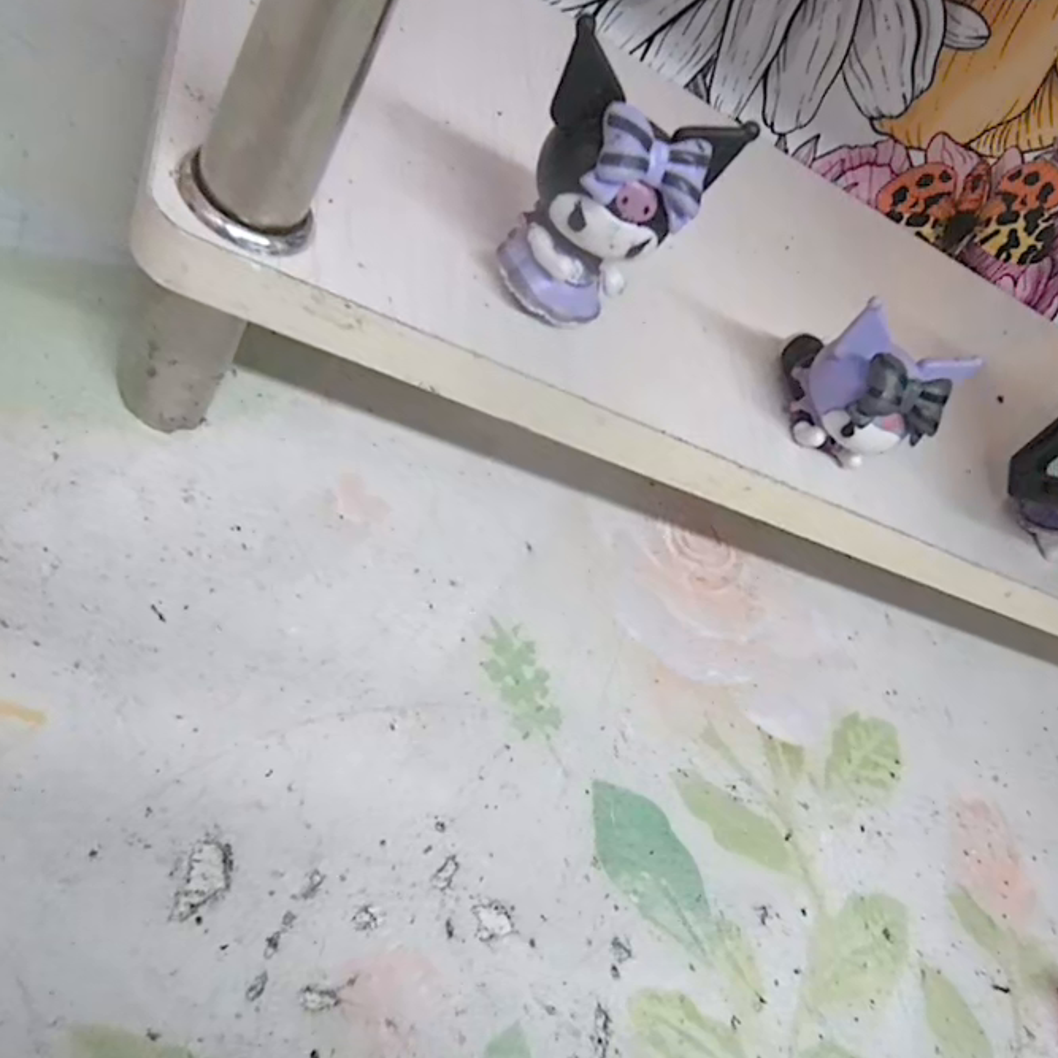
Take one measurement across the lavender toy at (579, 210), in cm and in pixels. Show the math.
Physical size ≈ 5.4 cm
Opposite edges: (518, 303), (643, 114)
Size in pixels = √((643 - 518)² + (303 - 114)²) = 227 px
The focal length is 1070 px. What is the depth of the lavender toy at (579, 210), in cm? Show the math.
Distance from the camera = focal length · physical size / size in pixels = 1070 · 5.4 / 227 = 25.5 cm
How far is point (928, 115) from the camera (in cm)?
68.8
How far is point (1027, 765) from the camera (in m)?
0.440
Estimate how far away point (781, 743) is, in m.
0.357
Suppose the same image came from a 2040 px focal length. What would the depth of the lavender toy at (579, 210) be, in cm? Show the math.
Distance from the camera = focal length · physical size / size in pixels = 2040 · 5.4 / 227 = 48.5 cm
